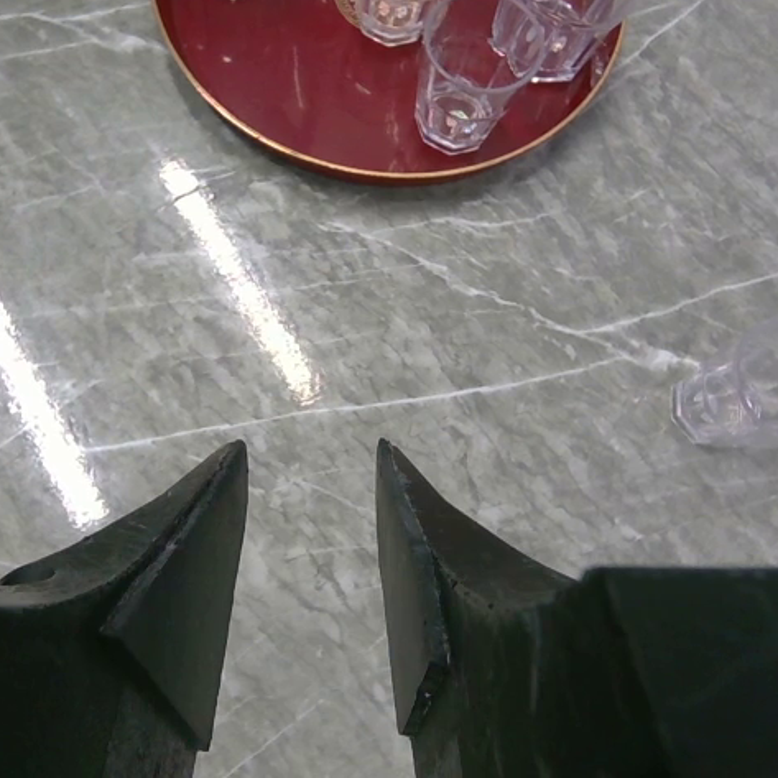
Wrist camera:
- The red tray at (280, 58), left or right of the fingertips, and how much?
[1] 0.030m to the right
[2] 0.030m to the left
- 2
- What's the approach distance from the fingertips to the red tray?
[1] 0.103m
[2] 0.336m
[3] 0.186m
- 2
